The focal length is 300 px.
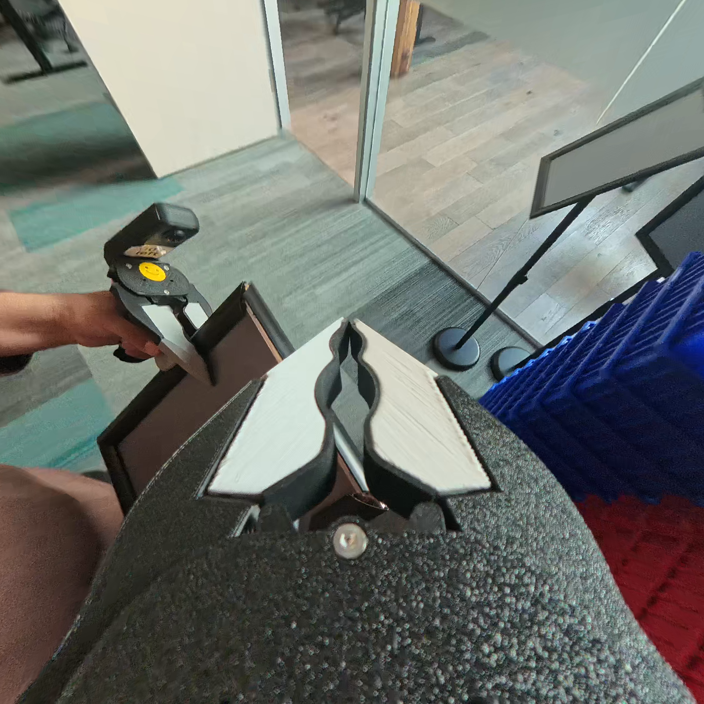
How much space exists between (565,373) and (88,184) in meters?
2.70

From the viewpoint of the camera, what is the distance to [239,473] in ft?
0.22

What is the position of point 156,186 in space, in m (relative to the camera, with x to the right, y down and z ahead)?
(-1.260, -1.069, 1.902)

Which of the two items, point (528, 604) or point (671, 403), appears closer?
point (528, 604)

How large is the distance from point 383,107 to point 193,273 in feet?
4.36

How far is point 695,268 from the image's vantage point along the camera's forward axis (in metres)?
0.56

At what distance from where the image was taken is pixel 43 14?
2526 mm

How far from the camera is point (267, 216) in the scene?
6.085 feet

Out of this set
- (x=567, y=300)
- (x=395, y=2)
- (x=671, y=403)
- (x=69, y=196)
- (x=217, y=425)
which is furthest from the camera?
(x=69, y=196)

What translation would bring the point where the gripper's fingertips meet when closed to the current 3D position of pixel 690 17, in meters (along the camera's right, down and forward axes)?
(0.788, -0.765, 0.535)

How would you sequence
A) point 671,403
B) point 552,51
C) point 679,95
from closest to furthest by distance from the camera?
point 671,403, point 679,95, point 552,51

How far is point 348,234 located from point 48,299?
1.69 m

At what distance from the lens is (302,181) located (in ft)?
6.58

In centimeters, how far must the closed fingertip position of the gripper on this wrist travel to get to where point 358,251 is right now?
172.5

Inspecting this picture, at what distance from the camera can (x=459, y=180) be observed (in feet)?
6.88

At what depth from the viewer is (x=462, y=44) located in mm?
3014

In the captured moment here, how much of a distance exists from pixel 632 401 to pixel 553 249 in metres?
1.76

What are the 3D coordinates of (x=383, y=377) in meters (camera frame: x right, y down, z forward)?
(0.010, 0.008, 0.098)

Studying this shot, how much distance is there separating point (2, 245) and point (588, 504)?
2.84 metres

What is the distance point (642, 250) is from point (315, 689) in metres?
2.72

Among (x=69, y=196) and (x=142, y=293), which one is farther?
(x=69, y=196)

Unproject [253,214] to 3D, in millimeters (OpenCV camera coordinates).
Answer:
(-615, -863, 1852)

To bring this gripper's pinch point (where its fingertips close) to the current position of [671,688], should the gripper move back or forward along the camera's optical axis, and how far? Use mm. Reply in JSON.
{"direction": "back", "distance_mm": 112}

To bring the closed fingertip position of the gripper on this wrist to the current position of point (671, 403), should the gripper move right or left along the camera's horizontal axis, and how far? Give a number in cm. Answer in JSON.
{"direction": "right", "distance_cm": 46.7}

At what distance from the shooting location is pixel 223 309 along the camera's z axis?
30.0 centimetres

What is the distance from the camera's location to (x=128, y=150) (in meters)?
2.04

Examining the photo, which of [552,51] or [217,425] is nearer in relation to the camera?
[217,425]
